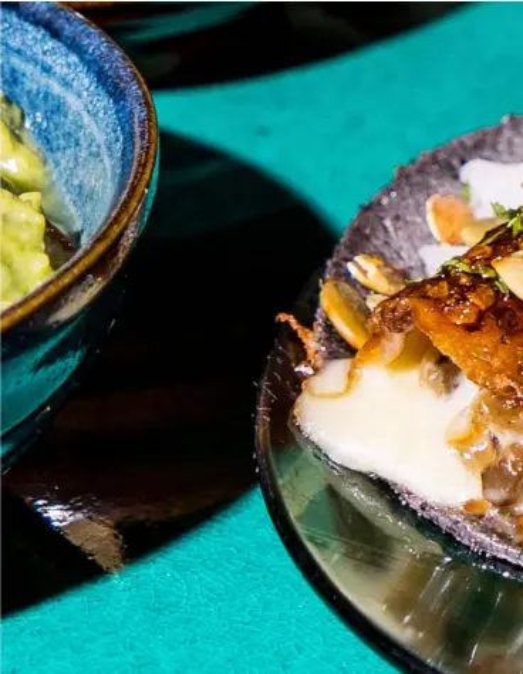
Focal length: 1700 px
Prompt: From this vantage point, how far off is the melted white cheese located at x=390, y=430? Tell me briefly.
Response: The melted white cheese located at x=390, y=430 appears at a camera distance of 403mm.

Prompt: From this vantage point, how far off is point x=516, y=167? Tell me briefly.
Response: Point x=516, y=167 appears at a camera distance of 466mm.

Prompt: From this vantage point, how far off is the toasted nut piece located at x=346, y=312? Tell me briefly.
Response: The toasted nut piece located at x=346, y=312 appears at a camera distance of 433mm.

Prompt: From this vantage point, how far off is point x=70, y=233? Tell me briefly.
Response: Point x=70, y=233 appears at a camera distance of 422mm.

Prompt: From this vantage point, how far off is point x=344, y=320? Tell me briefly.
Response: Point x=344, y=320 appears at a camera distance of 431mm.

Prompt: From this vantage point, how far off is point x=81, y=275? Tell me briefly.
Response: Point x=81, y=275 appears at a camera distance of 362mm.

